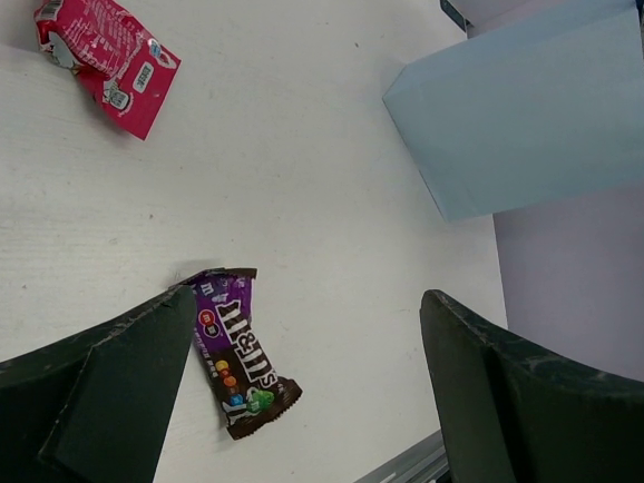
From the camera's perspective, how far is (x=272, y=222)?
0.385 meters

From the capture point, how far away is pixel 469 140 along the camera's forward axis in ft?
1.780

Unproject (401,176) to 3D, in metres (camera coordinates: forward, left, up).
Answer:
(0.569, -0.103, 0.084)

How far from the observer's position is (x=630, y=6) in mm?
396

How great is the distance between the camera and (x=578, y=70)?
0.441m

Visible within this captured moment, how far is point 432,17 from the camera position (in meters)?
0.730

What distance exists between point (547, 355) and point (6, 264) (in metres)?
0.260

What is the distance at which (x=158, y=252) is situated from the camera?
0.986 ft

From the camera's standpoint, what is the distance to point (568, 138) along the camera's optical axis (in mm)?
488

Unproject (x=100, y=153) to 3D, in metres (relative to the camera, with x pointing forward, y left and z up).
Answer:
(0.281, 0.142, 0.057)

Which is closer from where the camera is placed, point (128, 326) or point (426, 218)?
point (128, 326)

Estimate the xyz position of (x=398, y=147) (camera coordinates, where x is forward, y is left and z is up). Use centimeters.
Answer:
(57.5, -10.0, 12.3)

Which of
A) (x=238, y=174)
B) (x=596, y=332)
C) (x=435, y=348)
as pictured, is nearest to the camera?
(x=435, y=348)

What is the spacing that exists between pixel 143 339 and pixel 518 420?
8.6cm

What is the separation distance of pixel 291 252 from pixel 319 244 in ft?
0.131

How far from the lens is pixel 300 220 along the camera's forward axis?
41.3 centimetres

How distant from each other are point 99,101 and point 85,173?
45mm

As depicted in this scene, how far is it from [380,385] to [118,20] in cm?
40.4

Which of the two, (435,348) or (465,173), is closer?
(435,348)

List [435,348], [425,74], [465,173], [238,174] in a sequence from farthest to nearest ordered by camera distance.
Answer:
[465,173]
[425,74]
[238,174]
[435,348]

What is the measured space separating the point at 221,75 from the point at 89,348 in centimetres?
32.2

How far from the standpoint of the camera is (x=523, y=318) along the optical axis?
2.705ft

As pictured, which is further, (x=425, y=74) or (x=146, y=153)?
(x=425, y=74)
